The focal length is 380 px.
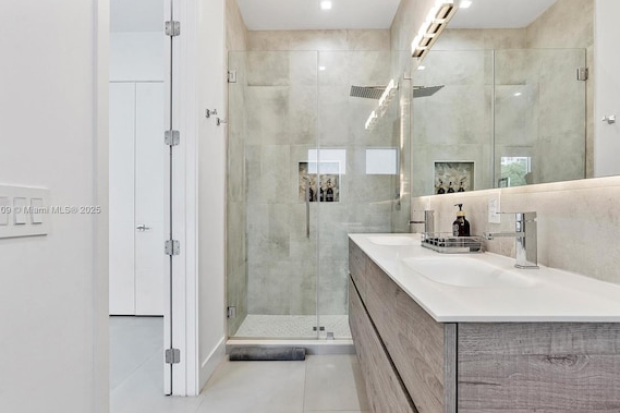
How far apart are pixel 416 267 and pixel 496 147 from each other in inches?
27.0

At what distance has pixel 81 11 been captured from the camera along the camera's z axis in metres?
1.07

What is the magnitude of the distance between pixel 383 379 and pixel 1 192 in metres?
1.21

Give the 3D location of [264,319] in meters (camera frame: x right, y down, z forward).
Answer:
(-0.39, 0.96, 3.15)

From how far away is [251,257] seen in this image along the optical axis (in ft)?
10.6

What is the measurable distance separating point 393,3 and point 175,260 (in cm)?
276

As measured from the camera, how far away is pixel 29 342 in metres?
0.89

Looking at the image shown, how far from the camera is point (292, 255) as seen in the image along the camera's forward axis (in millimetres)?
3242

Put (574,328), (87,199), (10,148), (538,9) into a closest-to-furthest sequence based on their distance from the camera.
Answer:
(574,328)
(10,148)
(87,199)
(538,9)

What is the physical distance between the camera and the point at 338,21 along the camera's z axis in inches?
139

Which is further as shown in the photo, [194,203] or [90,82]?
[194,203]

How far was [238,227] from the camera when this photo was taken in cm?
309

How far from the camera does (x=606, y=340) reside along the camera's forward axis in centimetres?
69

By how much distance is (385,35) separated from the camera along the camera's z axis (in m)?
3.72

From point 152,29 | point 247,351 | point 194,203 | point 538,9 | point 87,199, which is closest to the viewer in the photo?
point 87,199

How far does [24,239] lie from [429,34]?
2.38 meters

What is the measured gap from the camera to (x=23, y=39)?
88cm

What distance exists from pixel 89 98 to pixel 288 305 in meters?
2.44

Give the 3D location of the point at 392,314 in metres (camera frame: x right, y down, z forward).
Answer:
(0.26, 0.33, 1.16)

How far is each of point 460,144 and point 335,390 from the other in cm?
158

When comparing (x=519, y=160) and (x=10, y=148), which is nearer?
(x=10, y=148)

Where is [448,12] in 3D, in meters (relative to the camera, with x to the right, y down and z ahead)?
(0.78, -1.10, 2.14)

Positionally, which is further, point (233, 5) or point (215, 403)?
point (233, 5)
